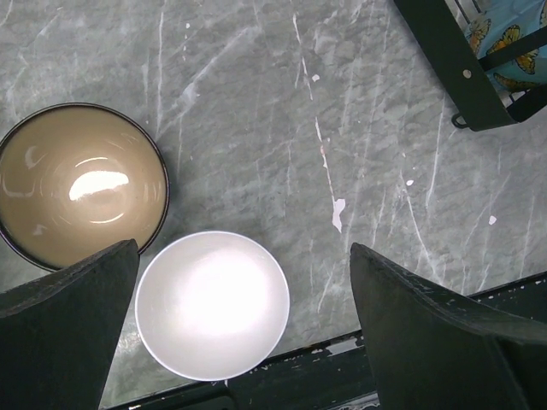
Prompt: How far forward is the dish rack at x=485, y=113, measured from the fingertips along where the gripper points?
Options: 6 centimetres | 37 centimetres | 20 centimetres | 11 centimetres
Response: 20 centimetres

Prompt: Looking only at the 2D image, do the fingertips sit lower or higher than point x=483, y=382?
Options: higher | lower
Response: higher

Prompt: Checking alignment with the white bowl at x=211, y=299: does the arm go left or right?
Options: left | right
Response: left

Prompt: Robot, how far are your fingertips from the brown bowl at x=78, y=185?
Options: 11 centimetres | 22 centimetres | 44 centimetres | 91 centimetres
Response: 22 centimetres

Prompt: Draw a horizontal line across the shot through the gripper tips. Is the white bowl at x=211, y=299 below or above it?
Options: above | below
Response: below

